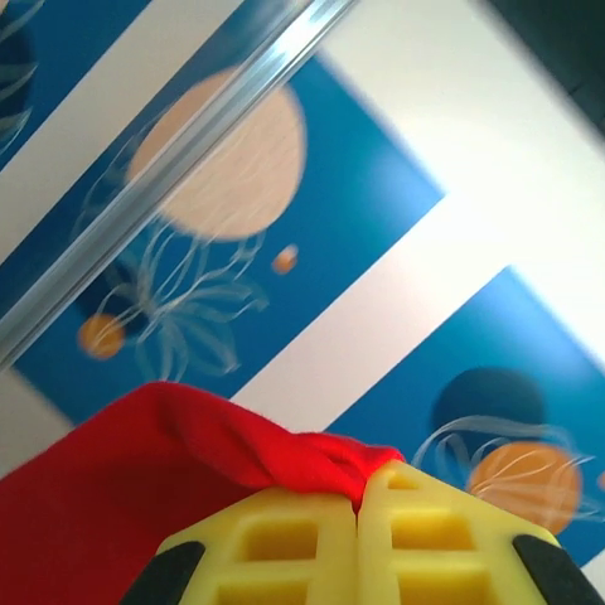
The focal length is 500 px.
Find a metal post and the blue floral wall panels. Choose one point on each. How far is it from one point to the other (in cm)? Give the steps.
Metal post: pixel (175, 165), depth ~ 63.0 cm
Blue floral wall panels: pixel (363, 227), depth ~ 66.0 cm
Offset across the image ~ 25.2 cm
Depth offset = 66.0 - 63.0 = 3.0 cm
Total distance = sqrt(offset across the image**2 + depth offset**2) = sqrt(25.2**2 + 3.0**2) = 25.4 cm
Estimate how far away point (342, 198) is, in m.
0.66
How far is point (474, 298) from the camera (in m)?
0.67
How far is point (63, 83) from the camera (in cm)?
40.0
